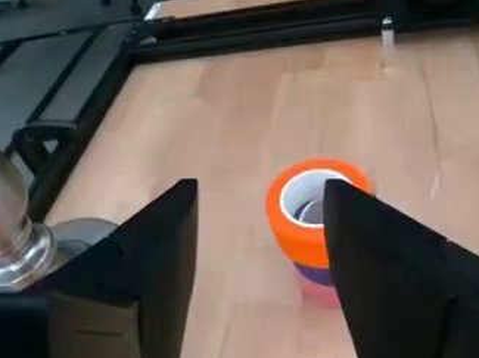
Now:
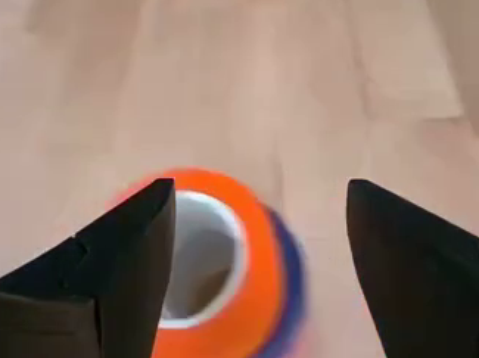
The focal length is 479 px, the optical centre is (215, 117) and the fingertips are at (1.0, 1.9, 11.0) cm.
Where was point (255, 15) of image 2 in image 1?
[359, 90]
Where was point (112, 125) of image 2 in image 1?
[257, 157]
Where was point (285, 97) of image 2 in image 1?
[379, 144]
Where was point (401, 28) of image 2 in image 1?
[466, 101]
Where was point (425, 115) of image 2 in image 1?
out of view
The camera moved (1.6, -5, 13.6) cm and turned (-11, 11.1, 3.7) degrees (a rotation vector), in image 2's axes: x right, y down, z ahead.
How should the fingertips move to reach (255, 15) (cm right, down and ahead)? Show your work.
Same point in image 1: (359, 90)
Lens distortion: small
Without the rotation = (359, 90) rotated by (11, -11.1, -3.7) degrees = (260, -8)
Parallax in y = -8 - 15 = -23 px
Pixels from centre = -8 - 117 = -125 px
Depth = (focal length * move down - pixels from centre * move ahead) / parallax = (479 * (-5) - (-125) * 13.6) / (-23) = (-2395 - (-1700)) / (-23) = -695 / (-23) = 30.2 cm
Right of the camera = (x - centre x) * depth / focal length = (255 - 215) * 30.2 / 479 = 2.5 cm
Down from the camera = (y - centre y) * depth / focal length = (15 - 117) * 30.2 / 479 = -6.4 cm
From the fingertips = (right, down, depth) - fingertips = (2.5, -6.4, 30.2) - (1.0, 1.9, 11.0) = (1.5, -8.3, 19.2) cm
If I closed now, would that point be between the fingertips? no
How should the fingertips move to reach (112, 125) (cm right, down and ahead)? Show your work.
Same point in image 1: (257, 157)
Lens distortion: small
Without the rotation = (257, 157) rotated by (11, -11.1, -3.7) degrees = (163, 65)
Parallax in y = 65 - 125 = -60 px
Pixels from centre = 65 - 117 = -52 px
Depth = (focal length * move down - pixels from centre * move ahead) / parallax = (479 * (-5) - (-52) * 13.6) / (-60) = (-2395 - (-707.2)) / (-60) = -1687.8 / (-60) = 28.1 cm
Right of the camera = (x - centre x) * depth / focal length = (112 - 215) * 28.1 / 479 = -6.0 cm
Down from the camera = (y - centre y) * depth / focal length = (125 - 117) * 28.1 / 479 = 0.5 cm
From the fingertips = (right, down, depth) - fingertips = (-6.0, 0.5, 28.1) - (1.0, 1.9, 11.0) = (-7.0, -1.4, 17.1) cm
If I closed now, would that point be between the fingertips? no
